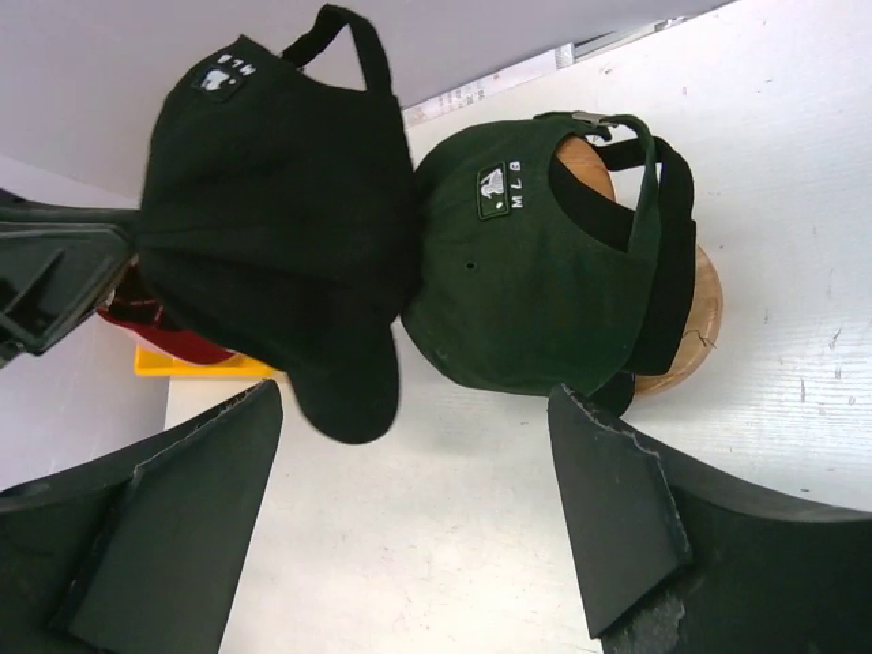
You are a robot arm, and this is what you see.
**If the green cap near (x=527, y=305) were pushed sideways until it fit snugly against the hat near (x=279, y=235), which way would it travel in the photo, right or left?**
Left

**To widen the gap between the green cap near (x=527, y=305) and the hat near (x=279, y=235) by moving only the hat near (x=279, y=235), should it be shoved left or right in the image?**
Left

